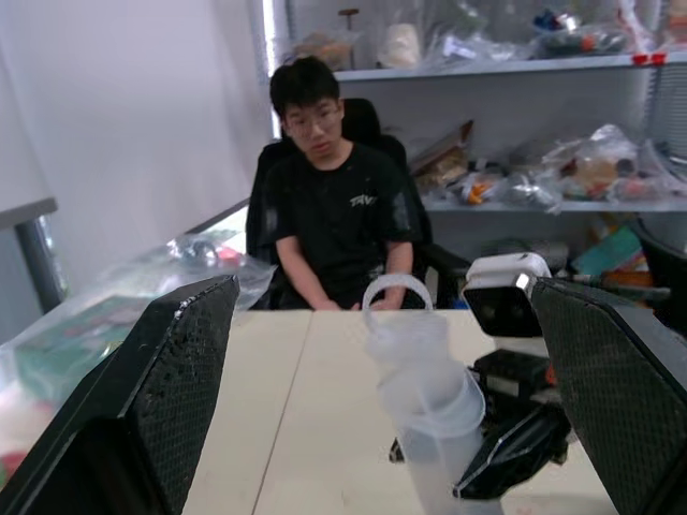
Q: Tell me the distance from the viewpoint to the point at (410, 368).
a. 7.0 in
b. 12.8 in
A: a
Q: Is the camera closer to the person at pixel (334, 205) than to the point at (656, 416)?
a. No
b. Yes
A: a
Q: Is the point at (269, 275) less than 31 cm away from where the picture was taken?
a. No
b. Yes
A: a
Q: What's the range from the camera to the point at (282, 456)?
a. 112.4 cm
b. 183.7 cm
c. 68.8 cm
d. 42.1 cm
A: d
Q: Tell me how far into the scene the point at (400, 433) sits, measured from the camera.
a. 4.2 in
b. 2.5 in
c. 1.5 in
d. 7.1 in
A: d
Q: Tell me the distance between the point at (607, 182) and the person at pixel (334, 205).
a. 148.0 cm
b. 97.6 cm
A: b
